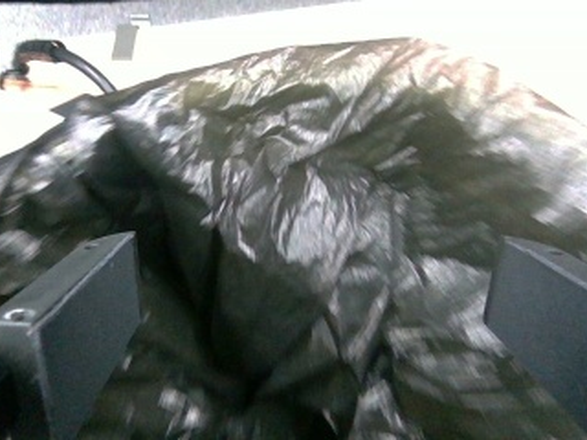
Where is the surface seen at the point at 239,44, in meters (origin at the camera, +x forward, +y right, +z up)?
(0.374, -0.052, 0.166)

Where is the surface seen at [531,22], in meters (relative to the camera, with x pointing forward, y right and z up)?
(0.394, 0.228, 0.190)

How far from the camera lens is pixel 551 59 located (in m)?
0.38

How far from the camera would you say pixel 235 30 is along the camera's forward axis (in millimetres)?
379

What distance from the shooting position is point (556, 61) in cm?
37.8

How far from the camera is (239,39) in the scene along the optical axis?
0.38 metres

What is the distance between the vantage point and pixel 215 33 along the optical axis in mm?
377

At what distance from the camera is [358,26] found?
0.39 metres

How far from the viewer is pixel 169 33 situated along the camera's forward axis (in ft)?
1.23

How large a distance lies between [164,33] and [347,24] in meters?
0.18

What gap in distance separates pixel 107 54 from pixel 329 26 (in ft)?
0.70

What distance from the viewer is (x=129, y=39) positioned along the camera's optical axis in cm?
37.2

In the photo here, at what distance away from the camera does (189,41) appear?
37.3cm

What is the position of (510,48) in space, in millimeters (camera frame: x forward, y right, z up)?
(381, 202, 160)
